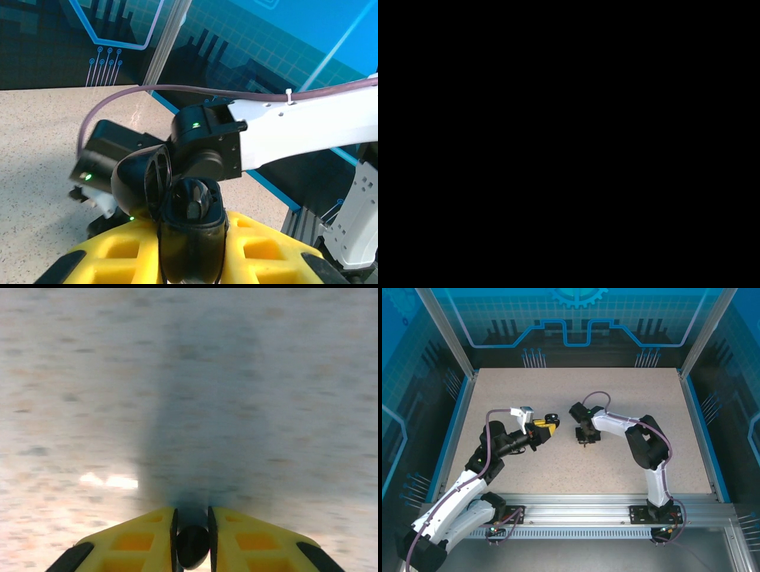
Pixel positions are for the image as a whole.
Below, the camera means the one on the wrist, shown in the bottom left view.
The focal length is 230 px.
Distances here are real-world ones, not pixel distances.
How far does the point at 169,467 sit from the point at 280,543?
45 mm

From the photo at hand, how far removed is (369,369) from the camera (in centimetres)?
7.3

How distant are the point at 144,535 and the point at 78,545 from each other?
0.058 ft

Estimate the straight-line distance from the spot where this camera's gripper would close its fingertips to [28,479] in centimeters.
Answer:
6.9

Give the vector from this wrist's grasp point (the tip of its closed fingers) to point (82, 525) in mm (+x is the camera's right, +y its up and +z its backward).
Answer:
(-48, -6, -6)

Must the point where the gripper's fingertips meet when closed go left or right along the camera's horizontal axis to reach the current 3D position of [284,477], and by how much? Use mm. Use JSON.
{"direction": "right", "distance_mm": 34}

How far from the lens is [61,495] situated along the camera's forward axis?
0.095 m

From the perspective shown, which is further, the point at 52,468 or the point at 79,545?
the point at 52,468

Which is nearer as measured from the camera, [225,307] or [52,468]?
[225,307]

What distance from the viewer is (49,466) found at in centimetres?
9.1

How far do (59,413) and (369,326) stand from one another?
10.6cm

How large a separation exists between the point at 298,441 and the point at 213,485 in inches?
1.37

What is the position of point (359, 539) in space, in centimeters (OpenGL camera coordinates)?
(6.8, -4.3, -9.2)

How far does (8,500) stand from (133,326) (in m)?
0.089

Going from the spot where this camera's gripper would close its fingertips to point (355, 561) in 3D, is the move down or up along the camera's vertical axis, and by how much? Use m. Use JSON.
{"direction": "down", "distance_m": 0.019}

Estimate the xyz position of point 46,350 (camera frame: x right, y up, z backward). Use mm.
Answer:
(-49, 28, -78)

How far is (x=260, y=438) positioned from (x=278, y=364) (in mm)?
26

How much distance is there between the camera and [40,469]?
9.2 centimetres

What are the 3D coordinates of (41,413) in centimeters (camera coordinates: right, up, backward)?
(-5.5, 0.7, -8.5)

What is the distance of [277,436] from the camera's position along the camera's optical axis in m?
0.081

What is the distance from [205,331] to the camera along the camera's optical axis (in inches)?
2.86

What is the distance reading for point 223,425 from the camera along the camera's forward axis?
8.1 cm

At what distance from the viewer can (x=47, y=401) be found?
8.3cm

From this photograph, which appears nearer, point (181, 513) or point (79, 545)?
point (79, 545)

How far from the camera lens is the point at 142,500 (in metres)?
0.093
